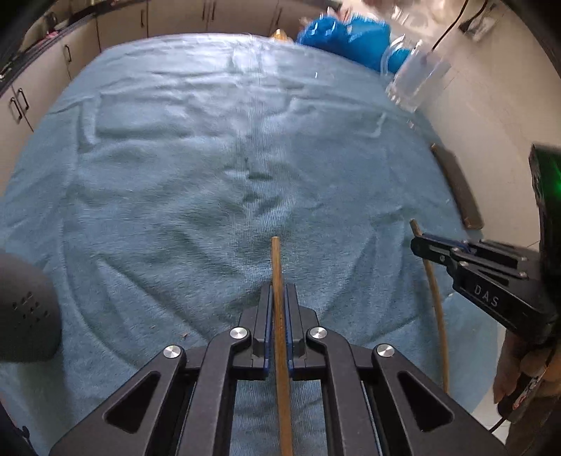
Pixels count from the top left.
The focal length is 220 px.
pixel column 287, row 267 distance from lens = 14.4 centimetres
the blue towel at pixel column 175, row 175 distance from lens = 14.5 centimetres
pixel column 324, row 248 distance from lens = 15.6 centimetres
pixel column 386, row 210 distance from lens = 19.0 centimetres
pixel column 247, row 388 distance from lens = 10.7 centimetres
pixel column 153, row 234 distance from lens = 12.6 centimetres
